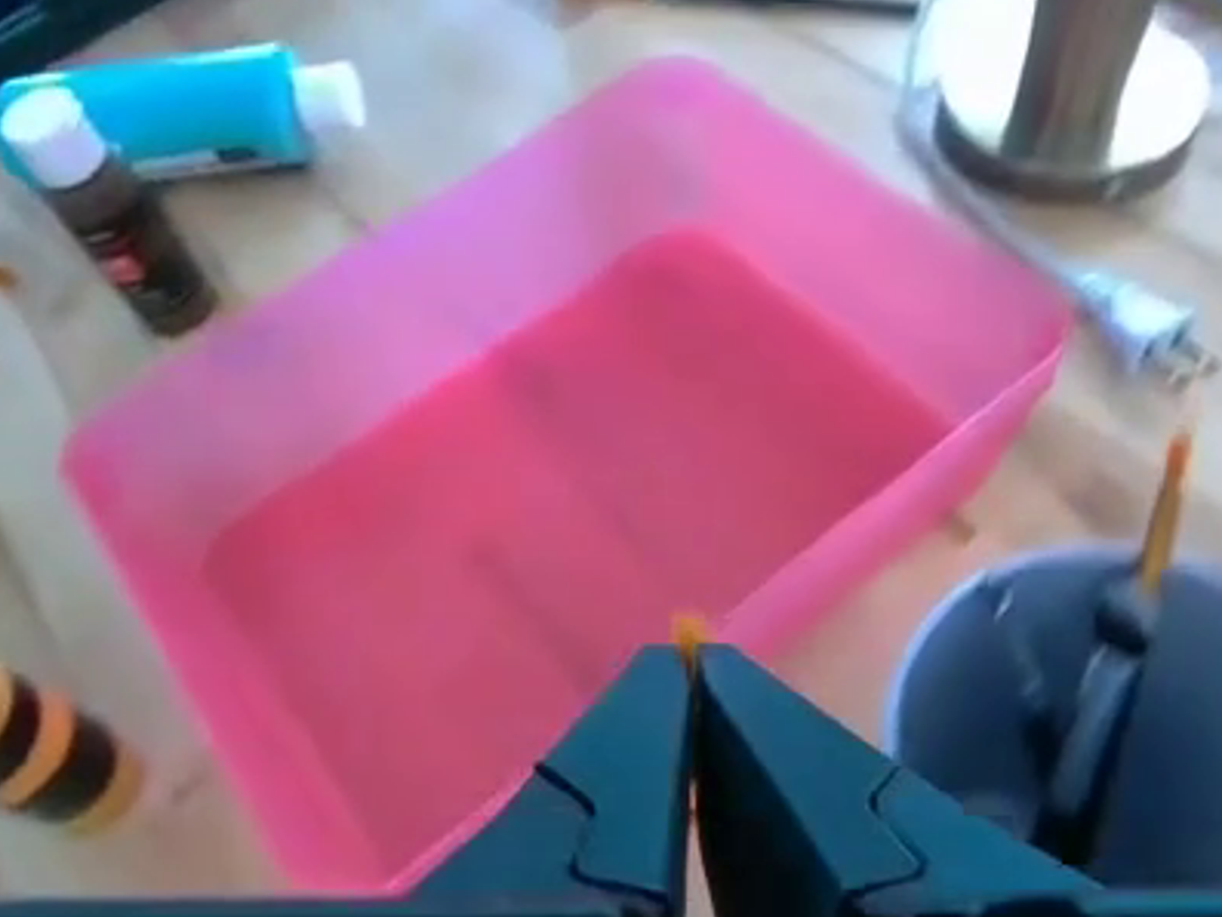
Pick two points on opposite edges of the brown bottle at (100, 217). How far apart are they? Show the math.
Physical size ≈ 3.0 cm
Endpoints: (77, 235), (143, 184)
Size in pixels = √((143 − 77)² + (235 − 184)²) = 83 px
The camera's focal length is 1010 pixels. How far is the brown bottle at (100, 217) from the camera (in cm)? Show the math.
Distance from the camera = focal length × physical size / size in pixels = 1010 × 3.0 / 83 = 36.5 cm
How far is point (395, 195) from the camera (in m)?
0.44
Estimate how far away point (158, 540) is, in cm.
33.3
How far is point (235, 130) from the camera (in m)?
0.44
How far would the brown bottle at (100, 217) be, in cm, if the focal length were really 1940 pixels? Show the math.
Distance from the camera = focal length × physical size / size in pixels = 1940 × 3.0 / 83 = 70.1 cm
